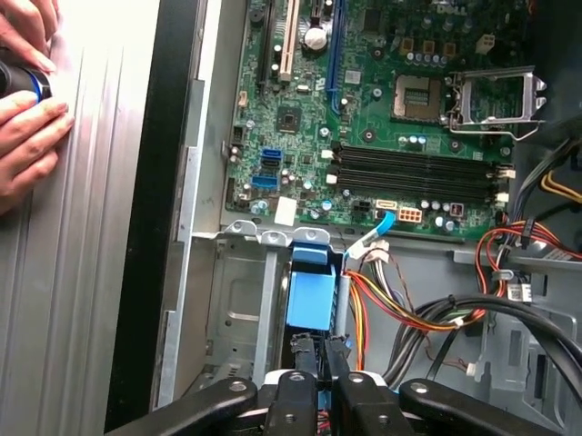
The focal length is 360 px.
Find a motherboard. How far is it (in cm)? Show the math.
Position in the image: (378, 106)
Opposite edges: (236, 100), (536, 122)
Size in the image = sqrt((536 - 236)^2 + (122 - 100)^2) = 301 px
Physical size: about 25.1 cm
Depth = focal length * physical size / size in the image = 360 * 25.1 / 301 = 30.0 cm
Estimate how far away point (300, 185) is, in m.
0.317
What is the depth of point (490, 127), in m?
0.308
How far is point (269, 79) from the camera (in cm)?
32.2
